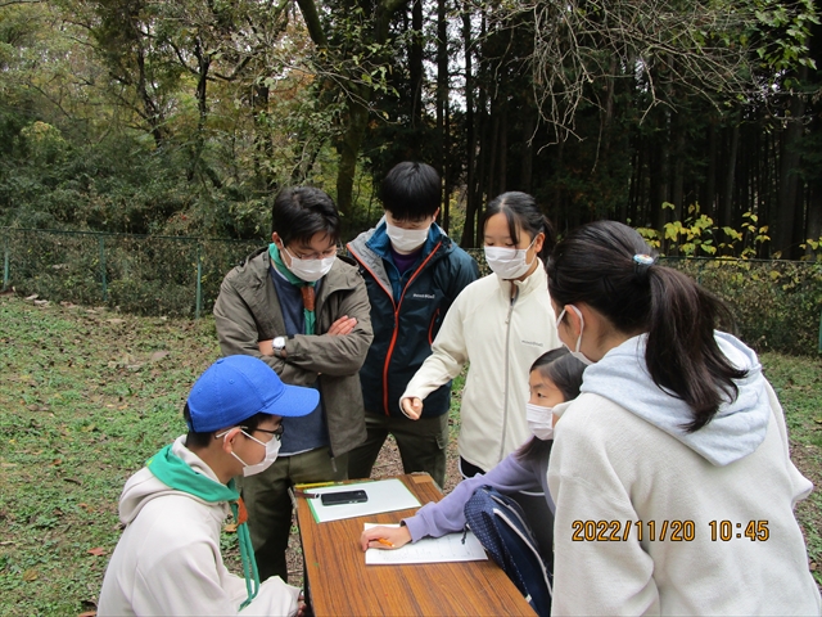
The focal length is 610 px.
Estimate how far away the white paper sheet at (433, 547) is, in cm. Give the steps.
Opposite edges: (364, 553), (482, 546)
Actual size ~ 35.7 cm
Apparent size = sqrt((482 - 364)**2 + (553 - 546)**2) = 118 px
Depth = focal length * actual size / apparent size = 610 * 35.7 / 118 = 184.6 cm
